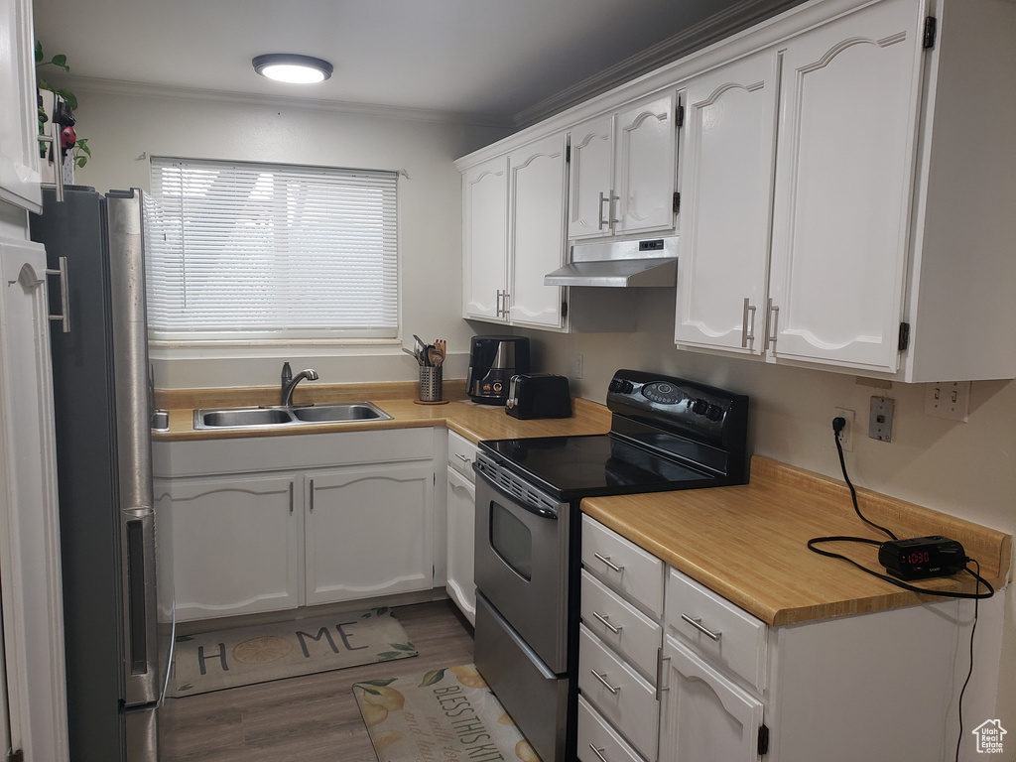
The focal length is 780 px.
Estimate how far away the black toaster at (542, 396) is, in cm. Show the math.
Opposite edges: (506, 401), (571, 401)
Real span ~ 28.5 cm
Span in pixels = 571 - 506 = 65 px
Distance from the camera = focal length * real span / span in pixels = 780 * 28.5 / 65 = 342.0 cm
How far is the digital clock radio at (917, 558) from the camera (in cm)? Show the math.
Opposite edges: (879, 562), (965, 552)
Real span ~ 17.9 cm
Span in pixels = sqrt((965 - 879)**2 + (562 - 552)**2) = 87 px
Distance from the camera = focal length * real span / span in pixels = 780 * 17.9 / 87 = 160.5 cm
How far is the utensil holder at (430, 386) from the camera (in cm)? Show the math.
Opposite edges: (430, 366), (430, 403)
Real span ~ 18.0 cm
Span in pixels = 403 - 366 = 37 px
Distance from the camera = focal length * real span / span in pixels = 780 * 18.0 / 37 = 379.5 cm
